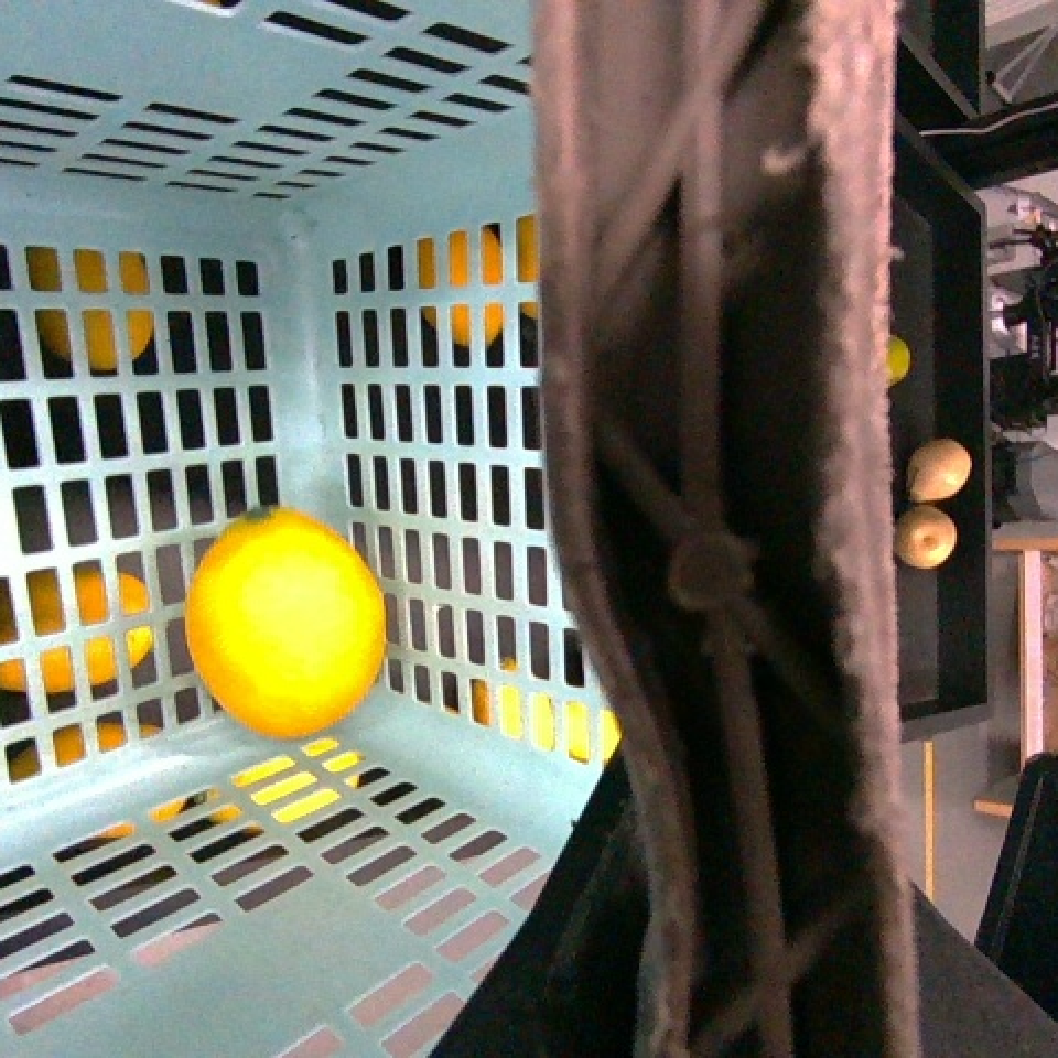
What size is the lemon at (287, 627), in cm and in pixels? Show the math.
Physical size ~ 7.8 cm
Edges: (209, 549), (361, 700)
Size in the image = sqrt((361 - 209)**2 + (700 - 549)**2) = 214 px
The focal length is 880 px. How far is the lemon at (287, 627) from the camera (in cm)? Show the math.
Depth = focal length * physical size / size in the image = 880 * 7.8 / 214 = 32.1 cm
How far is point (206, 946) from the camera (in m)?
0.250
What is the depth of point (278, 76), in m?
0.212
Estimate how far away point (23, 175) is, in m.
0.261
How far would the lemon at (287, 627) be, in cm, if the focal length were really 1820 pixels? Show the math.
Depth = focal length * physical size / size in the image = 1820 * 7.8 / 214 = 66.3 cm
